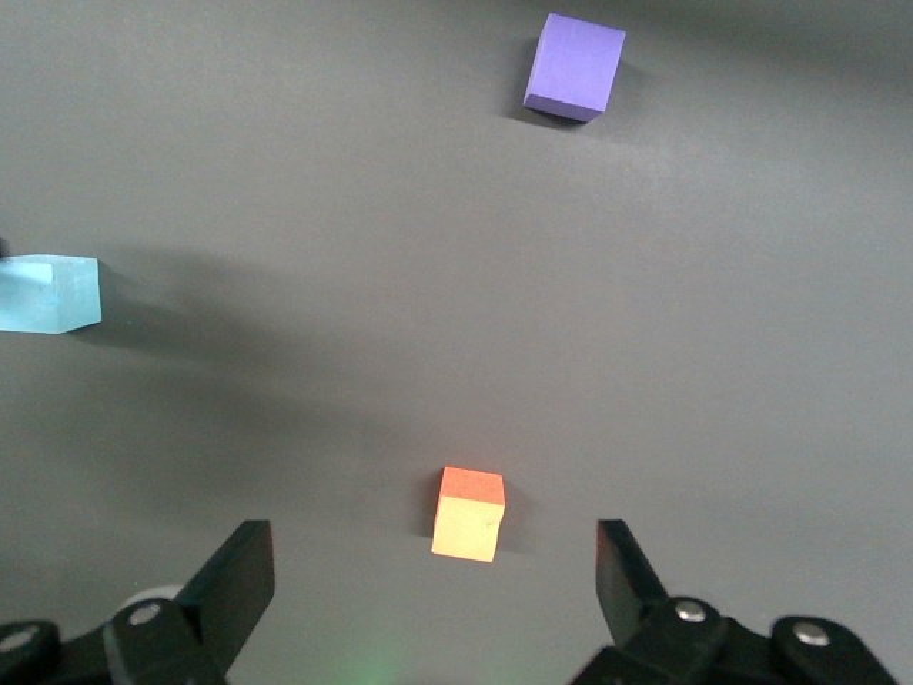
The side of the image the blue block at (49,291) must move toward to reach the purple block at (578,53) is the right.
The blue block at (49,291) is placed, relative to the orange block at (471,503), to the left in this shot.
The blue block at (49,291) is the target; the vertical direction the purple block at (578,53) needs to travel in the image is down.
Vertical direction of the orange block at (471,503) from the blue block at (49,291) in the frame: down
